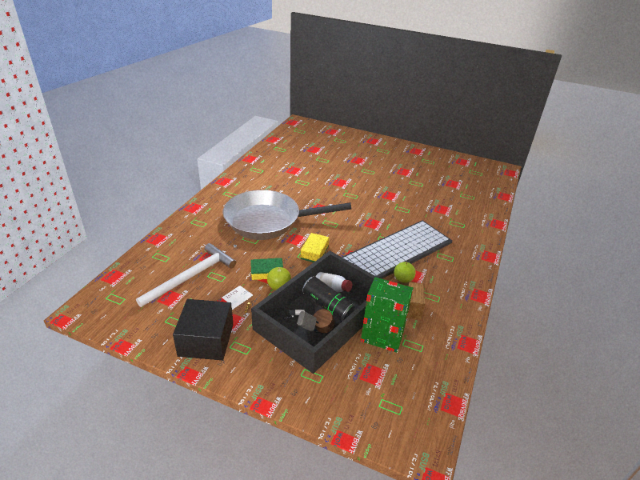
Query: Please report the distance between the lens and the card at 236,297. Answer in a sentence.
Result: I'd estimate 4.3 feet.
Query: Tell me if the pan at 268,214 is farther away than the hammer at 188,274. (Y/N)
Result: Y
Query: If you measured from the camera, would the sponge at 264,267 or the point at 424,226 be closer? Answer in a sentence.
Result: That would be the sponge at 264,267.
